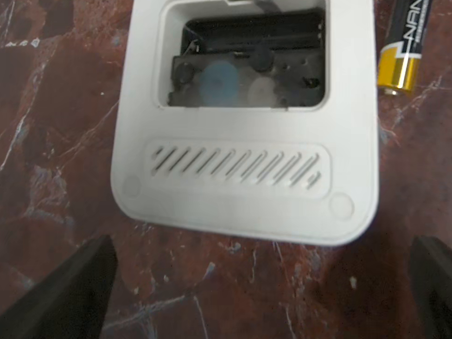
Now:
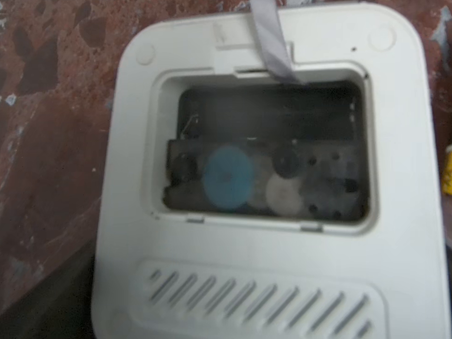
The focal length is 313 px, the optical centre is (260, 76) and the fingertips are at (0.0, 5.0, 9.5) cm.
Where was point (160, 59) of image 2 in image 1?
out of view
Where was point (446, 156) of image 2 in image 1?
[381, 55]
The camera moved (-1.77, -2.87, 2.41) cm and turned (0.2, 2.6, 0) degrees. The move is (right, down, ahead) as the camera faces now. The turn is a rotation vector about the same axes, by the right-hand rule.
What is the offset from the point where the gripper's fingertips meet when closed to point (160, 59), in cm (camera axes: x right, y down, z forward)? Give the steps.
Match in image 1: out of view, so can't triangulate
Depth ~ 8.9 cm
Right of the camera = (x - centre x) * depth / focal length = (160 - 260) * 8.9 / 313 = -2.8 cm
Down from the camera = (y - centre y) * depth / focal length = (59 - 76) * 8.9 / 313 = -0.5 cm
Offset = (right, down, depth) - fingertips = (-2.8, -0.5, 8.9) - (0.0, 5.0, 9.5) = (-2.8, -5.5, -0.6) cm
Would the fingertips close on that exact spot? no
